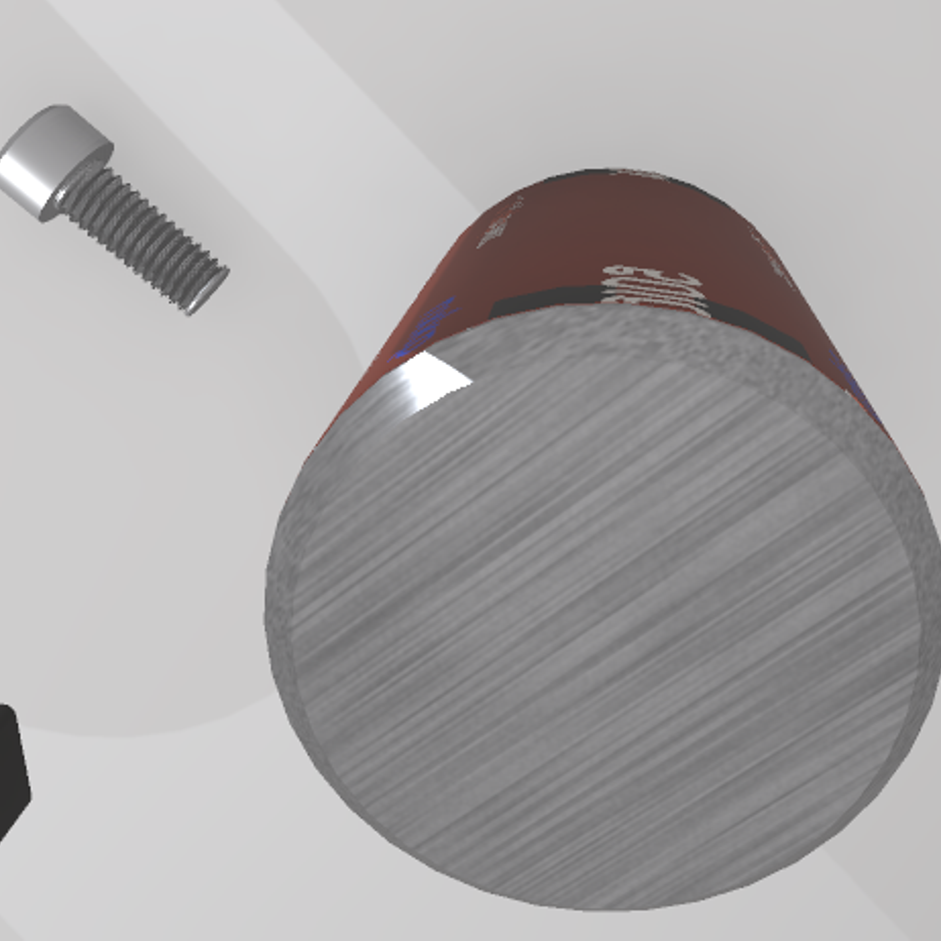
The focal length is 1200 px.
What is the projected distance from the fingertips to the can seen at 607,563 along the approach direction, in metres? 0.020 metres
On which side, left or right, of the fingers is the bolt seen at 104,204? left
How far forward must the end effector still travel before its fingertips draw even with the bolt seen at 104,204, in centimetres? 11.5 centimetres
